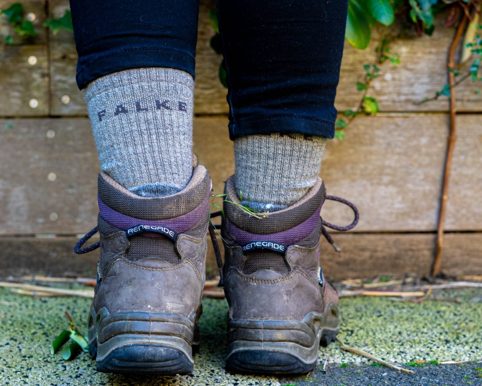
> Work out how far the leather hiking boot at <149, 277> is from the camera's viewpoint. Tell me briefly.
Looks like 57.6 cm.
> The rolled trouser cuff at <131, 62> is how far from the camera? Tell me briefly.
58.4 cm.
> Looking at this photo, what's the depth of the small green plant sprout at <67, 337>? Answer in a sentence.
The small green plant sprout at <67, 337> sits about 66.5 cm away.
